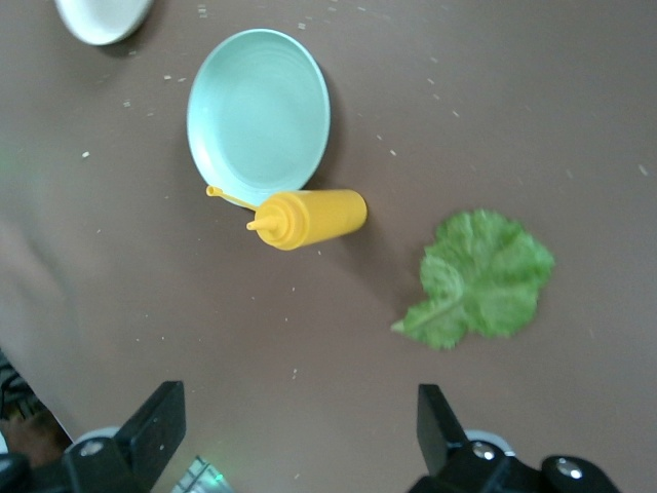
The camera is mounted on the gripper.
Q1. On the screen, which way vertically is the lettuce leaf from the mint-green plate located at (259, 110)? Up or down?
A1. down

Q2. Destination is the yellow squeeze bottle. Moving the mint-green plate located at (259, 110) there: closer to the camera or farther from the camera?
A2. closer

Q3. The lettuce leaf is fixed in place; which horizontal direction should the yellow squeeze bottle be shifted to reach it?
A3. right

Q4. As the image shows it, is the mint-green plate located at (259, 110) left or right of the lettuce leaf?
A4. left

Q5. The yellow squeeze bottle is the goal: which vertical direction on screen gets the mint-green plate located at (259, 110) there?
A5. down

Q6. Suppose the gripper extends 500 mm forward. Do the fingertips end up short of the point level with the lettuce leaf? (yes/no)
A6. No.

